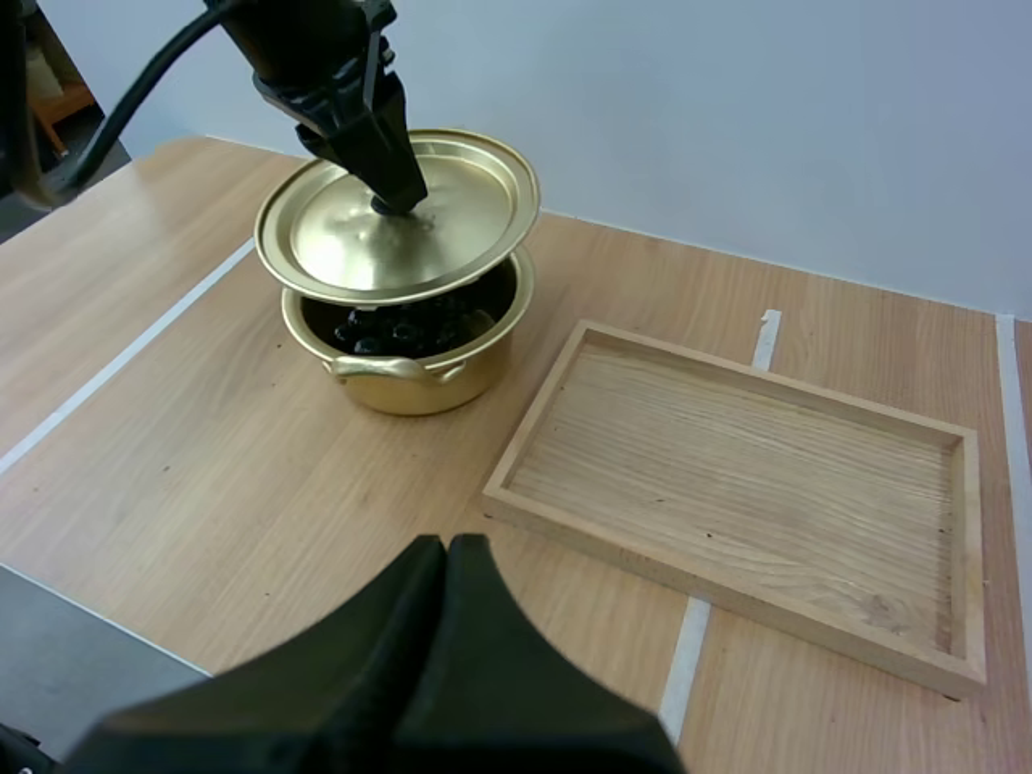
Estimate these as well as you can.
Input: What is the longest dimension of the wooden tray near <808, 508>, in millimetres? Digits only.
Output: 258
